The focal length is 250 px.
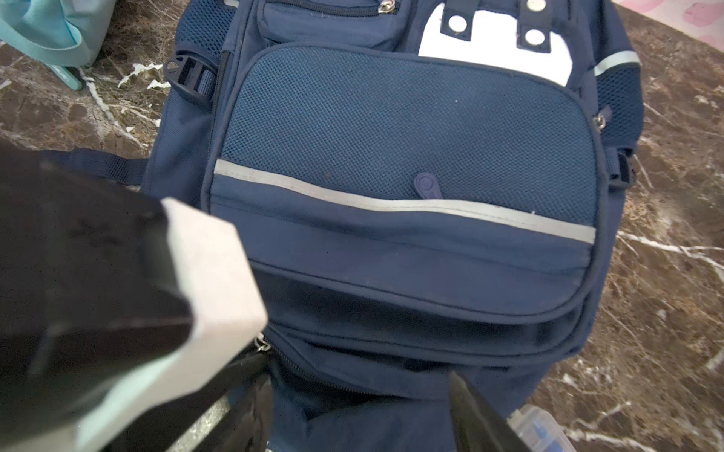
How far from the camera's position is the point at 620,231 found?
0.234 metres

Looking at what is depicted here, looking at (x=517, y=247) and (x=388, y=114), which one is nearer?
(x=517, y=247)

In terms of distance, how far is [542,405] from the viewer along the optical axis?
187 mm

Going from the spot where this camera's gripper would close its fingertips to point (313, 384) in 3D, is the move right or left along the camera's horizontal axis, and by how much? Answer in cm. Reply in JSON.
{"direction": "left", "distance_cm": 2.4}

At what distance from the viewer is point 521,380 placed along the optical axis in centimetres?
15.1

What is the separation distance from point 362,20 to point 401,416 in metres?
0.255

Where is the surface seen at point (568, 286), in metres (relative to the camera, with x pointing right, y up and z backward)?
(0.106, -0.028, -0.128)

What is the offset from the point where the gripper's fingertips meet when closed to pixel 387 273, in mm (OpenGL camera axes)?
(16, 28, -37)

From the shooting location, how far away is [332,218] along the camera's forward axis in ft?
0.475

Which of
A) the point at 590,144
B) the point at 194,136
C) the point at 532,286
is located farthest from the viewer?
the point at 194,136

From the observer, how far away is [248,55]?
19.4 cm

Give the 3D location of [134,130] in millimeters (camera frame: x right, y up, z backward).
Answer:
(-204, 81, -230)

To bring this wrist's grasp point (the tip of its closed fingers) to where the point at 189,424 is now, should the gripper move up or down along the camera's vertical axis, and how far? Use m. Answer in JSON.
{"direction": "down", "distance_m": 0.017}

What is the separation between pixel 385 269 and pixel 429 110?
4.10 inches

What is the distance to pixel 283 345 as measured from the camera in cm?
13.0

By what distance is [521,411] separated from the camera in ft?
0.600

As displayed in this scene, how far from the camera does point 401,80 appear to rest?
0.174 m

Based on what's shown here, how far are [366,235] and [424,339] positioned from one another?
59 mm

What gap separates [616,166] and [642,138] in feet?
0.461

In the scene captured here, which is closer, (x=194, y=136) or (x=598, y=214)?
(x=598, y=214)

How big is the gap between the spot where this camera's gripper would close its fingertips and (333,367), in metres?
0.034

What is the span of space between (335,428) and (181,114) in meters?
0.216

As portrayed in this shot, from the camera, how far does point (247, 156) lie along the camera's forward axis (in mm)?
160

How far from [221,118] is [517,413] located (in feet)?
0.933

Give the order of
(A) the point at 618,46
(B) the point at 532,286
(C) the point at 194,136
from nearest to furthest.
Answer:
1. (B) the point at 532,286
2. (C) the point at 194,136
3. (A) the point at 618,46

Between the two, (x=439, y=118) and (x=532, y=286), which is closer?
(x=532, y=286)

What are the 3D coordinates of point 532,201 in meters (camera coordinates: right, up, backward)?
(0.098, 0.013, -0.144)
